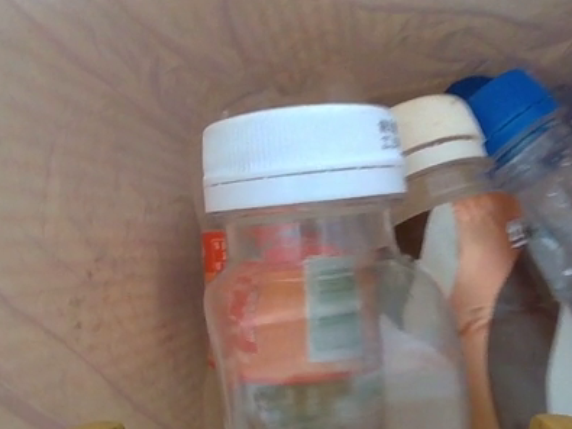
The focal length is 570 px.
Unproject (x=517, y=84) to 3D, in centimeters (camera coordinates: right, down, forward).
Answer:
(6.2, -3.5, 15.0)

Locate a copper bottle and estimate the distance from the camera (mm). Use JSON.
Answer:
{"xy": [451, 177], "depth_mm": 129}

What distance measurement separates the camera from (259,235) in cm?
10.7

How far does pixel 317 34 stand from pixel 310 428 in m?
0.118

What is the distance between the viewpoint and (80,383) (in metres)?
0.138

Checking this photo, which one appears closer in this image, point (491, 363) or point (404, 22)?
point (491, 363)

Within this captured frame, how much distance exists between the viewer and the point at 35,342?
0.121 meters

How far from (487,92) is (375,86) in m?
0.076

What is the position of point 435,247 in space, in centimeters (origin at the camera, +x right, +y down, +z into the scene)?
(3.2, 0.7, 12.1)

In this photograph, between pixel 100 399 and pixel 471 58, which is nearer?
pixel 100 399

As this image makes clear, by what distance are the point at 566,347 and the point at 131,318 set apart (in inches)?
4.49

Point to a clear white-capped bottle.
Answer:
(322, 323)

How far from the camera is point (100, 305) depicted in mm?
149

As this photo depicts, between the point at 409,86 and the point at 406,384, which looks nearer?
the point at 406,384

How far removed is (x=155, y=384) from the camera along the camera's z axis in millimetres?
173

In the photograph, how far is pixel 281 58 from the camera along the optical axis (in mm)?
181

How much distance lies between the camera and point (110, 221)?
0.151 m

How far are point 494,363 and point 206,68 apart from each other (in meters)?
0.109

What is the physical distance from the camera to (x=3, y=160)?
0.106 meters
